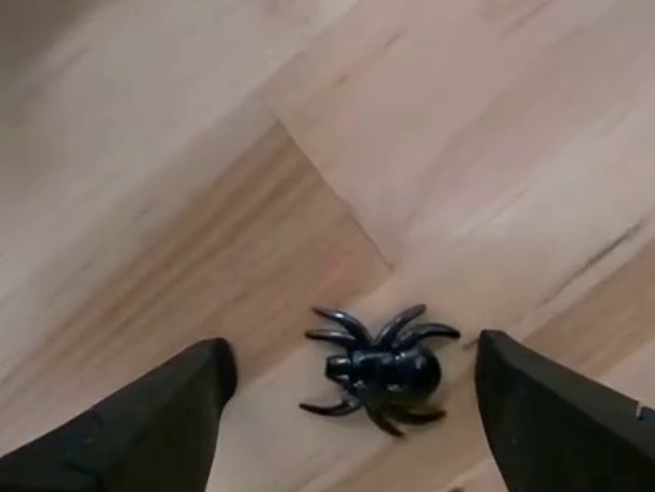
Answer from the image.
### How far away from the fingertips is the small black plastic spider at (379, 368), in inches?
0.6

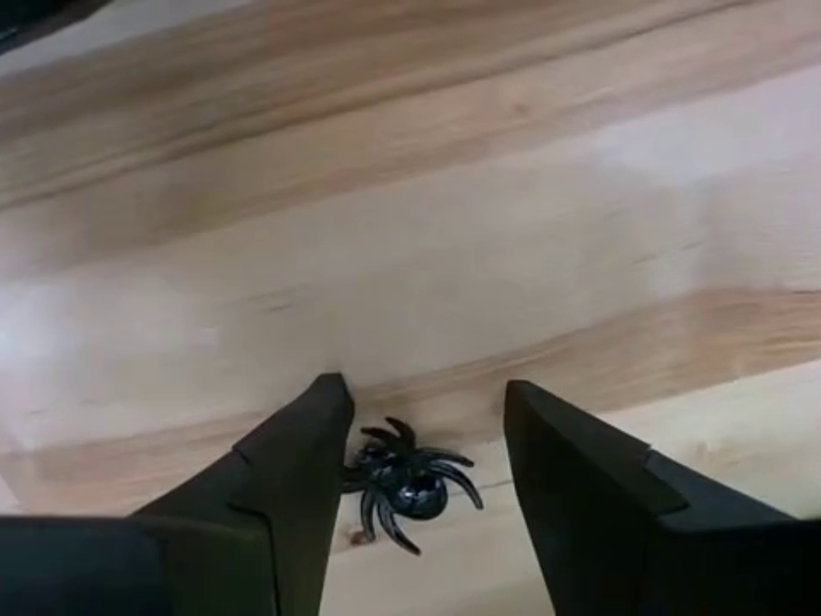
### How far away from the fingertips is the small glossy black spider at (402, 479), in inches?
0.6

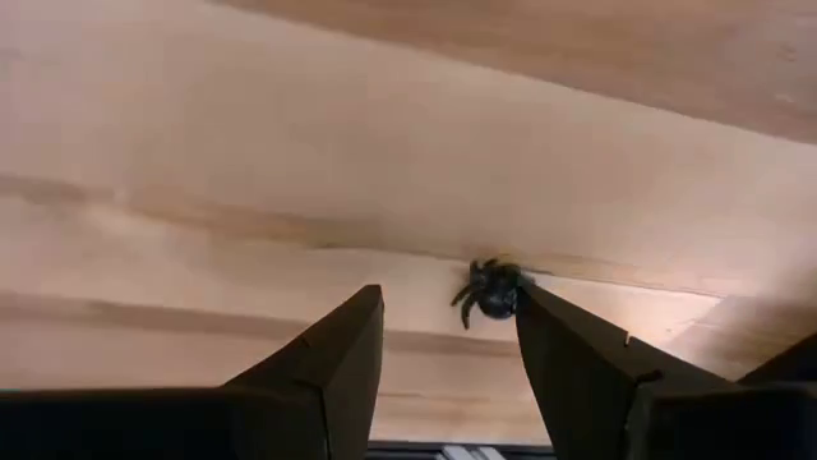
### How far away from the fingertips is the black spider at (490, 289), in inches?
0.4

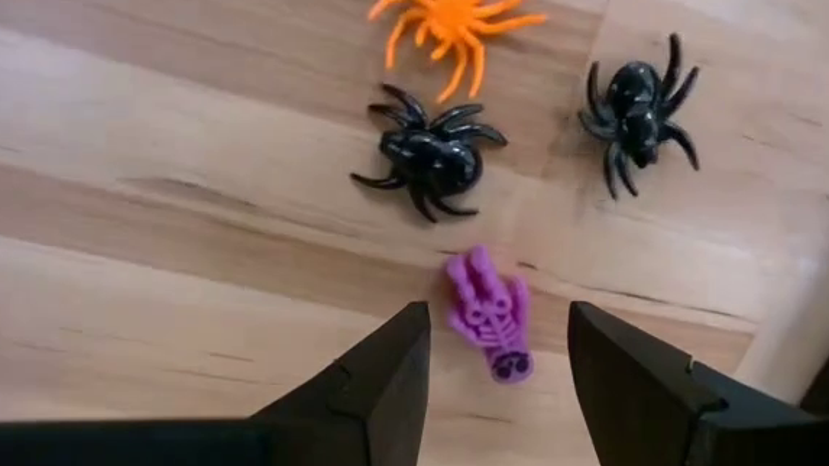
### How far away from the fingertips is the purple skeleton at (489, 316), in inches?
0.2

